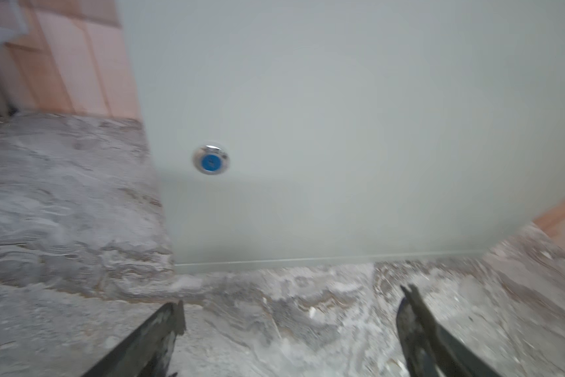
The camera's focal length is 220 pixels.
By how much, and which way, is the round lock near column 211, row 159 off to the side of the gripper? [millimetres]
It comes to 57 millimetres left.
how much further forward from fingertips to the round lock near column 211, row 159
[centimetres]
10.2 centimetres or so.
